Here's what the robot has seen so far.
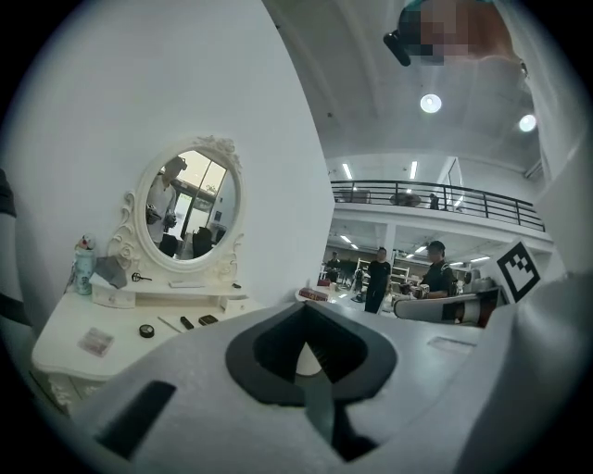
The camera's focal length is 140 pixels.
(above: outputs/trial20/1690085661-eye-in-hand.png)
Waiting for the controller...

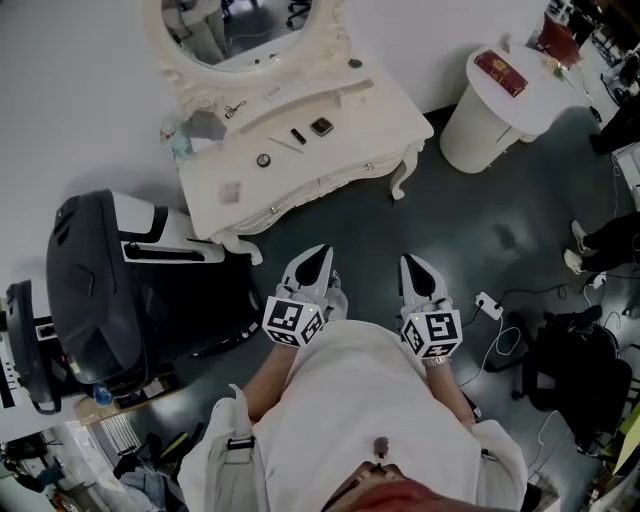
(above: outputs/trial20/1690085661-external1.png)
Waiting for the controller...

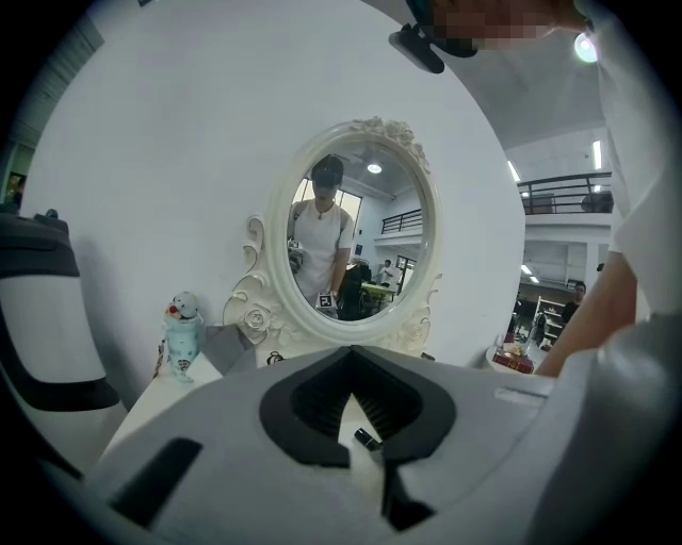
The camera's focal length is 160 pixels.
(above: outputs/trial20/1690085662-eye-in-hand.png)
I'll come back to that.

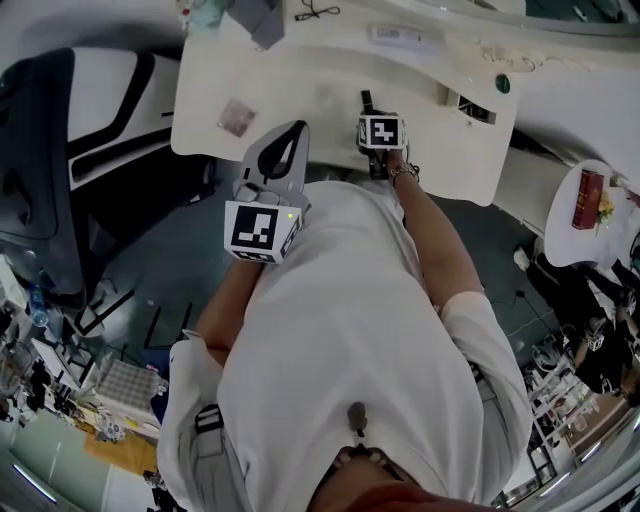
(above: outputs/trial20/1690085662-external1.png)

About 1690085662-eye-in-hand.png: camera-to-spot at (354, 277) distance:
0.5 m
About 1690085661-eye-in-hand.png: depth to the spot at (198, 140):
0.5 m
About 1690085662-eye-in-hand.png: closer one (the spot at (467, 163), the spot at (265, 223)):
The spot at (265, 223)
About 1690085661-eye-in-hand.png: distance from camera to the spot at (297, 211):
1.3 m
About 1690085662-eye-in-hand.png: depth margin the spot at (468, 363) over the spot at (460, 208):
0.3 m
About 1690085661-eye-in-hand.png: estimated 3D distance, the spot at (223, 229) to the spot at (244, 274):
0.3 m
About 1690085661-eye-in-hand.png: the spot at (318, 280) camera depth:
2.0 m
